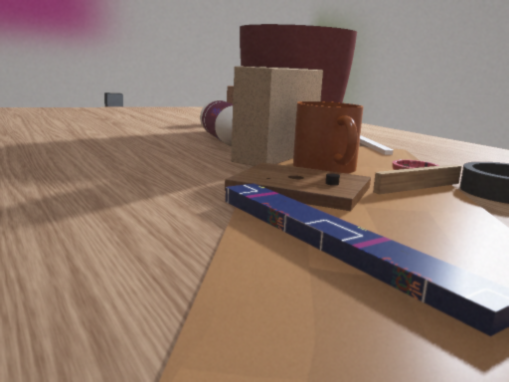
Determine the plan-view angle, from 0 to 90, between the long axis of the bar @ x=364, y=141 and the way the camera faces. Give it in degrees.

Roughly 8°

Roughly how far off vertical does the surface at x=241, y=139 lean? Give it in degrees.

Roughly 0°

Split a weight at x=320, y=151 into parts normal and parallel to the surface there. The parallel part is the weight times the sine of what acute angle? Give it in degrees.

Roughly 90°

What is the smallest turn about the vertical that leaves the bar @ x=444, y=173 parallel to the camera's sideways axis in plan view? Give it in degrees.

Roughly 30°

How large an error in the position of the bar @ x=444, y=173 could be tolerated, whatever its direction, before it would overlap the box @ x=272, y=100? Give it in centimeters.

Roughly 13.3 cm

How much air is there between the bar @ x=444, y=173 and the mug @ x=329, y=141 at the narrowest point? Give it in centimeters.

Roughly 4.0 cm

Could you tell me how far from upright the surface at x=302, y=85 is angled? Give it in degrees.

Roughly 0°

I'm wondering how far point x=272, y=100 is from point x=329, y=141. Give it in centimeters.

Roughly 7.8 cm

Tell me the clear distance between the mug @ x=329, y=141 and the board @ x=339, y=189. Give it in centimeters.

Roughly 1.7 cm

